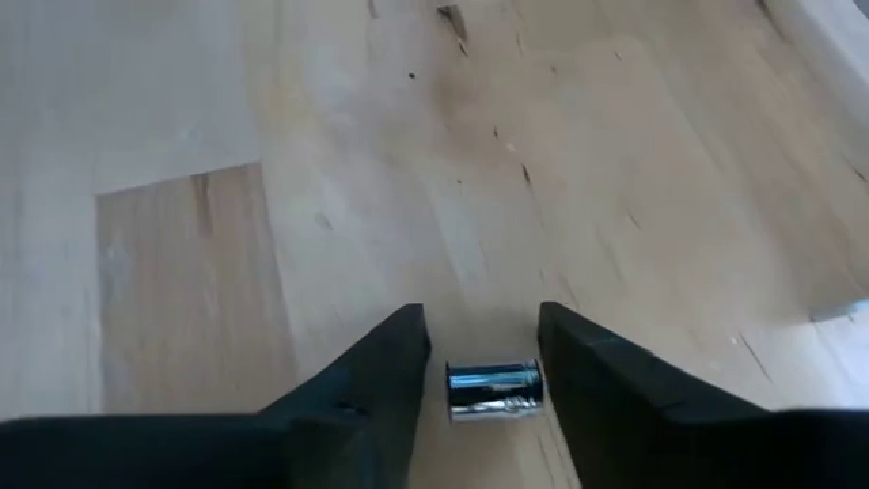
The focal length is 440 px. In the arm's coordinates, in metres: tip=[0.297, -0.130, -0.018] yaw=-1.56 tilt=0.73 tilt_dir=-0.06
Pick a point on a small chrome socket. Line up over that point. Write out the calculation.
Small chrome socket: pixel (492, 387)
Where the gripper would land: (483, 321)
Gap right in the picture ~ 0.000 m
Gap up in the picture ~ -0.016 m
Picture right, in the arm's axes = (cos(yaw), sin(yaw)) = (cos(-1.56), sin(-1.56)) = (0.011, -1.000)
Picture up, in the arm's axes = (-sin(yaw), cos(yaw)) = (1.000, 0.011)
Move = gap right * picture right + gap up * picture up = 0.000 * (0.011, -1.000) + (-0.016) * (1.000, 0.011) = (-0.016, 0.000) m
Target = tip + move = (0.297, -0.130) + (-0.016, 0.000) = (0.281, -0.130) m
Distance to move = sqrt((-0.016)**2 + 0.000**2) = 0.016 m
Already lined up (within 0.02 m)? 0.016 < 0.02, so yes
